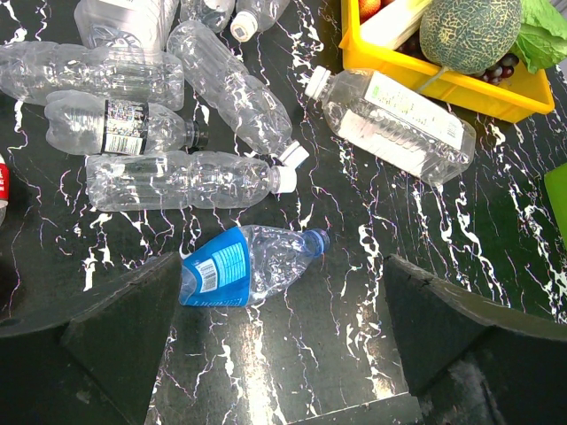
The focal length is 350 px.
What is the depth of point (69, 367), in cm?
7.3
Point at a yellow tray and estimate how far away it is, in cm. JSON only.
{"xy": [524, 95], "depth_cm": 59.3}
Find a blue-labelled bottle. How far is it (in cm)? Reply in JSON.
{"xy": [252, 261], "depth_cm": 33.7}
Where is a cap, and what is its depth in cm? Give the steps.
Position in the image: (244, 24)
Edges: (234, 19), (254, 34)
Size in pixels = √((254 - 234)² + (34 - 19)²) = 25 px
Actual size ≈ 3.1 cm
Depth = focal length × actual size / size in pixels = 350 × 3.1 / 25 = 43.4 cm
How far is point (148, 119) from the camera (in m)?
0.35
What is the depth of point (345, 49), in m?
0.51
